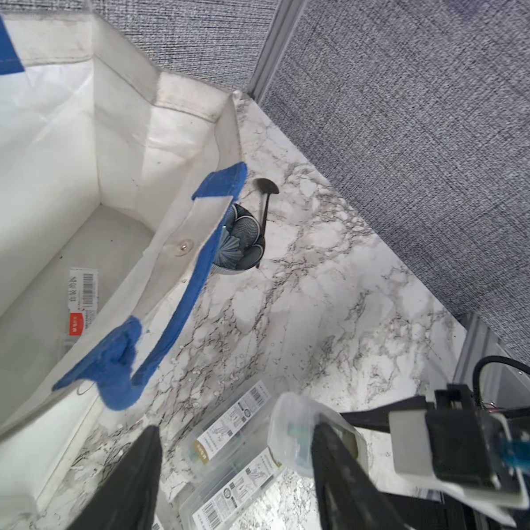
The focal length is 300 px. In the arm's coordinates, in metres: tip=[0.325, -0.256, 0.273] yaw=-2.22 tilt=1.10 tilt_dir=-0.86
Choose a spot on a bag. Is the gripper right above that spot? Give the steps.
Bag: pixel (6, 155)
Where the gripper would land: (132, 466)
Gap right in the image ≈ -0.158 m
Gap up in the image ≈ 0.207 m
Image right, in the arm's axes = (cos(yaw), sin(yaw)) = (cos(-2.22), sin(-2.22)) = (-0.605, -0.797)
Image up, in the arm's axes = (-sin(yaw), cos(yaw)) = (0.797, -0.605)
Move = gap right · image right + gap up · image up = -0.158 · (-0.605, -0.797) + 0.207 · (0.797, -0.605) = (0.261, 0.001) m
Goal = tip + move = (0.325, -0.256) + (0.261, 0.001) = (0.586, -0.255) m
Length of the move = √(0.261² + 0.001²) = 0.261 m
Lined up (within 0.02 m)? 0.261 ≥ 0.02, so no
